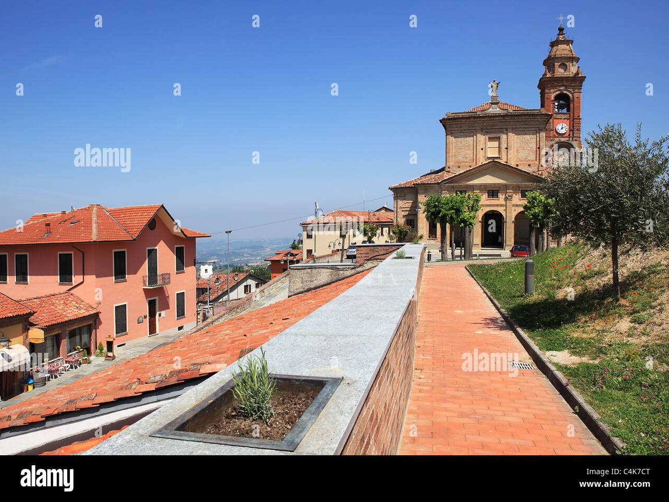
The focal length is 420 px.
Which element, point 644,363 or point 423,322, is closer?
point 644,363

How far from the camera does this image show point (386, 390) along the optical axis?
3.20m

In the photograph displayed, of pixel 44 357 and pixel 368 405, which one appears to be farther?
pixel 44 357

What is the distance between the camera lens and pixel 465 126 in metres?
47.1

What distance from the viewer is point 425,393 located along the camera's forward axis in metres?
5.54

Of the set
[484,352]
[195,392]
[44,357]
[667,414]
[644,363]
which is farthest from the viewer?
[44,357]

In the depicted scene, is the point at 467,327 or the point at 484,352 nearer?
the point at 484,352

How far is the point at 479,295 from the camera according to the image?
45.7 feet

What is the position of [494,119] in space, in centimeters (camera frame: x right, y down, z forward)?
(1773, -1449, 4618)

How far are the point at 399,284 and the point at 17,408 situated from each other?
5.11 meters

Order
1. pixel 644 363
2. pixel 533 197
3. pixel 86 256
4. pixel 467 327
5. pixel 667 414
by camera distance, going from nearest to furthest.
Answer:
pixel 667 414
pixel 644 363
pixel 467 327
pixel 86 256
pixel 533 197

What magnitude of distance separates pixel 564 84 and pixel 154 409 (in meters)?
55.5

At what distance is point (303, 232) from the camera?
53.9 m

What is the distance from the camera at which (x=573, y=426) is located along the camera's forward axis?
487 cm

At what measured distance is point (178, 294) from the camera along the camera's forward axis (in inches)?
1175

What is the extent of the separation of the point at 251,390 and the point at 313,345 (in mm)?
1078

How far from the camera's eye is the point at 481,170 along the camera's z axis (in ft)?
141

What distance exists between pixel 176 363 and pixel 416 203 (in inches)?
1751

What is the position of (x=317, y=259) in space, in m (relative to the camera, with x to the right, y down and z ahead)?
(-1.53, 0.73, 37.07)

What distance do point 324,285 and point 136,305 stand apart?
17733mm

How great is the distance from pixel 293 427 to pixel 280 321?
159 inches

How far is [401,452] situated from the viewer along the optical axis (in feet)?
13.0

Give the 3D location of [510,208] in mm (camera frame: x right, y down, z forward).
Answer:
(18155, -4397, 42932)
